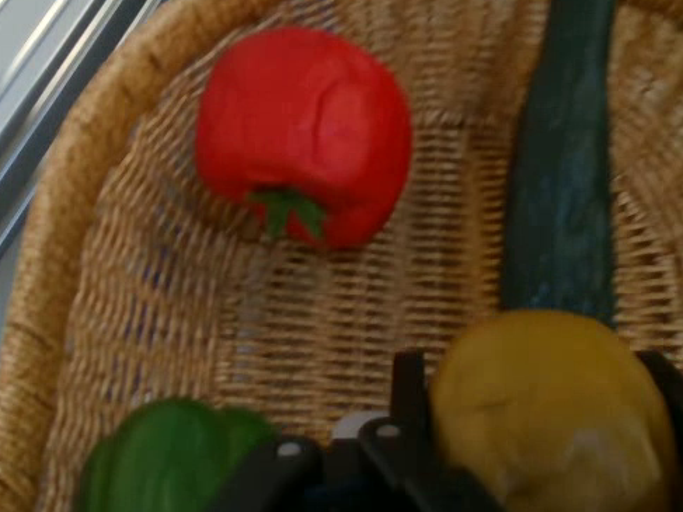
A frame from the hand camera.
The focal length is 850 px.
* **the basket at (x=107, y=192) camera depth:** 30 centimetres
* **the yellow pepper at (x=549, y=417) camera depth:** 14 centimetres
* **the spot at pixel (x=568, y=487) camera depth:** 14 centimetres
